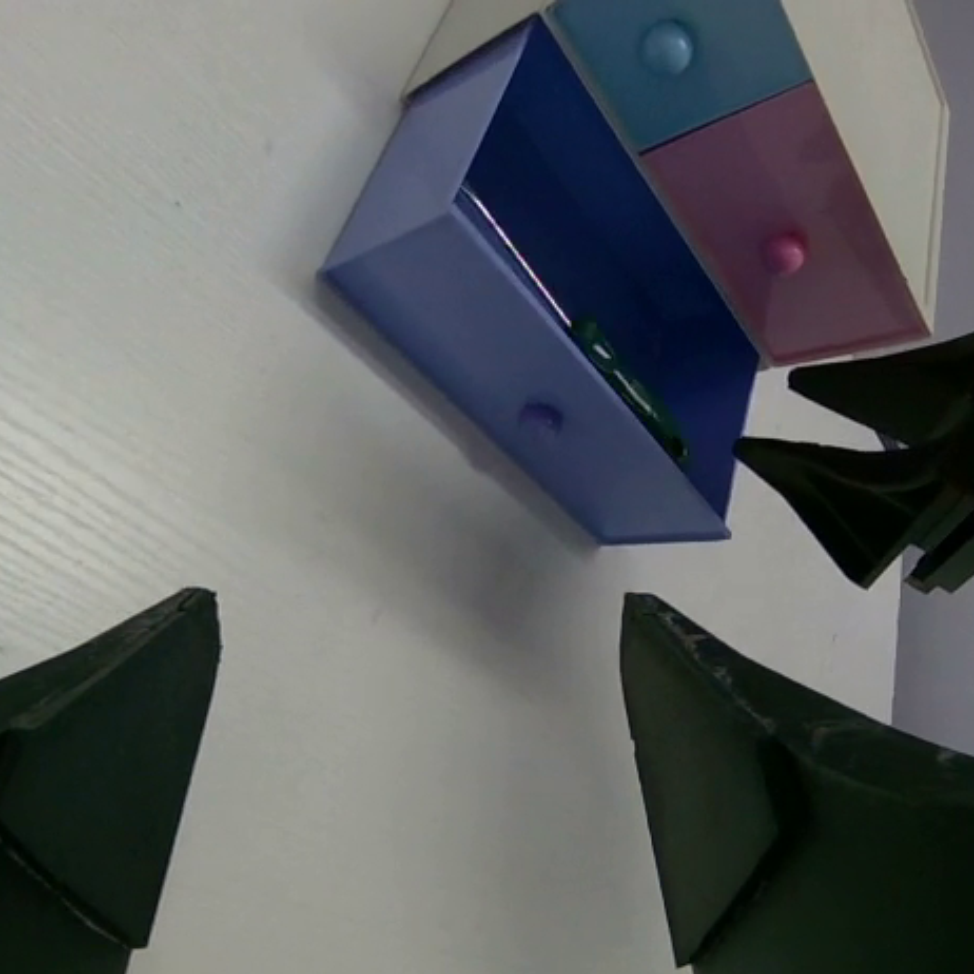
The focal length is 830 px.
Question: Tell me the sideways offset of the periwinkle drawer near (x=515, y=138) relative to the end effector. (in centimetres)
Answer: 3.9 centimetres to the right.

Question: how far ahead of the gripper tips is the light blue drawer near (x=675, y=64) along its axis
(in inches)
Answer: It's 10.1 inches.

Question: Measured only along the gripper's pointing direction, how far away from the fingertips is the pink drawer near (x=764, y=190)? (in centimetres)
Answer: Around 25.6 centimetres forward.

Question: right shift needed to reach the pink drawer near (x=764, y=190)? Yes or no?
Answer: Yes

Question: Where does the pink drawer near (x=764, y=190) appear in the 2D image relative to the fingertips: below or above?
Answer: The pink drawer near (x=764, y=190) appears above the fingertips in the 2D image.

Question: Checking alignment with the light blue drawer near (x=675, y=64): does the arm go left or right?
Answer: Right.

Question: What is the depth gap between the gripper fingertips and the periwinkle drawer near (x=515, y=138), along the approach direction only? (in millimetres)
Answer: About 335 millimetres.

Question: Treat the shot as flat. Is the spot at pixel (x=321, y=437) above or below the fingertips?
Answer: In the shot, the spot at pixel (x=321, y=437) is above the fingertips.

